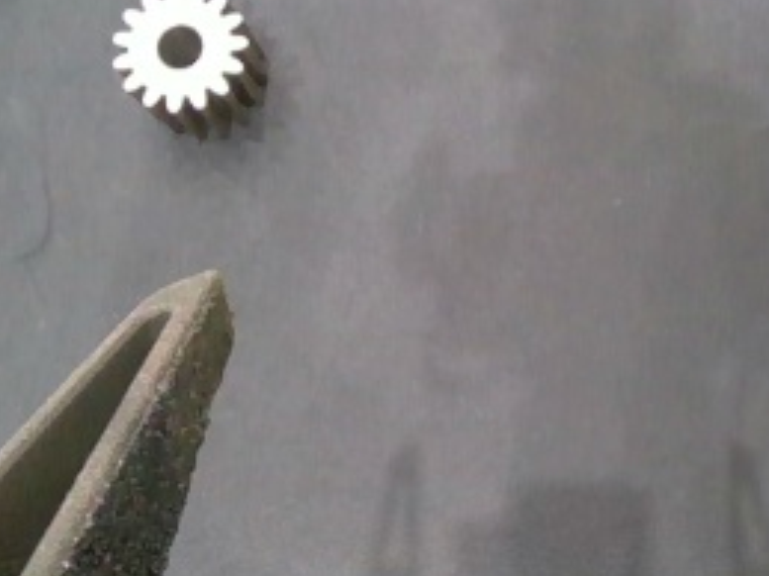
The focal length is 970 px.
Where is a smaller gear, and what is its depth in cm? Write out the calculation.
Pixel: (191, 60)
Edge pixels: (146, 106), (238, 13)
Span in the image = sqrt((238 - 146)^2 + (106 - 13)^2) = 131 px
True span: about 4.0 cm
Depth = focal length * true span / span in the image = 970 * 4.0 / 131 = 29.6 cm
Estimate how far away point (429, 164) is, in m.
0.318
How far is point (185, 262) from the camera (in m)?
0.315
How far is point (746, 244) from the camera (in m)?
0.313
